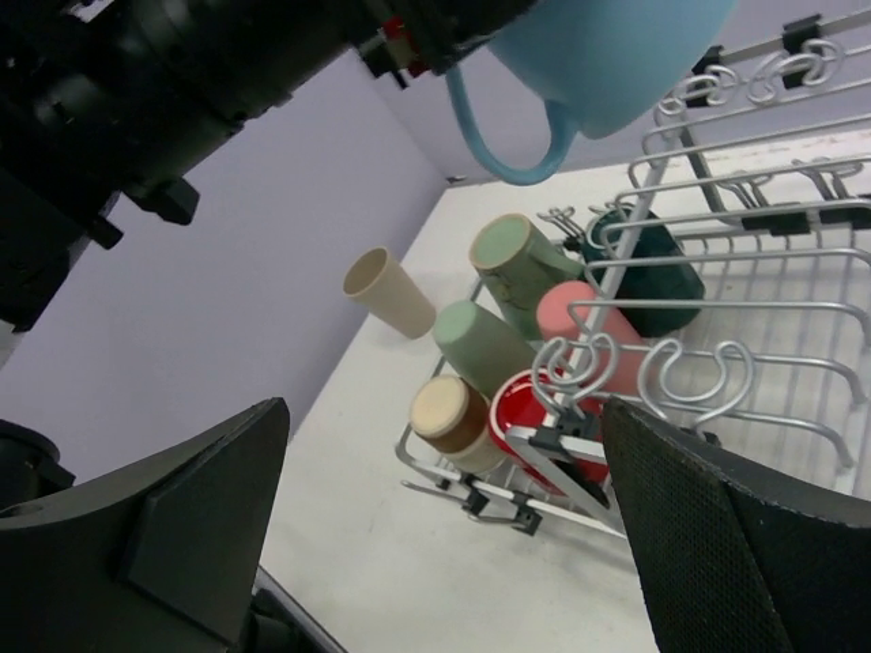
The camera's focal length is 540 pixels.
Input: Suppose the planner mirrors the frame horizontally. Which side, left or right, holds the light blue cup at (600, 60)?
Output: left
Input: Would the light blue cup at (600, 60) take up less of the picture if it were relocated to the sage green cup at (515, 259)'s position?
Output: yes
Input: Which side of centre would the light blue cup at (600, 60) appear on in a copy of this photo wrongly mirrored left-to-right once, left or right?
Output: left
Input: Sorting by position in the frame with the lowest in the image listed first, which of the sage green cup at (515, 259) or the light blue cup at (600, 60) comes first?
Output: the sage green cup
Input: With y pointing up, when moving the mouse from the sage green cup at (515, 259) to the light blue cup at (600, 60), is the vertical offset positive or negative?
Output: positive
